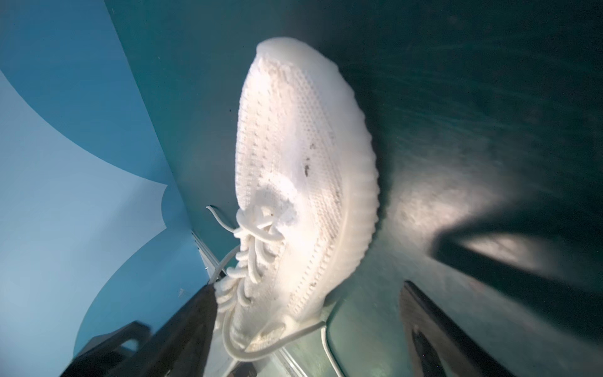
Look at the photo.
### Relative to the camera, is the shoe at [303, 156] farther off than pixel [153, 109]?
No

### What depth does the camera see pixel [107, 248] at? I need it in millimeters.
576 mm

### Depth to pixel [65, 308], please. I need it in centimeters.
54.7 cm

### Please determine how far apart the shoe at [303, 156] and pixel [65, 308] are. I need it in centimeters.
83.5 cm

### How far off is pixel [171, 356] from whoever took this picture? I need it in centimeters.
6.9 cm

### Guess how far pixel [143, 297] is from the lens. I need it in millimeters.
657 mm

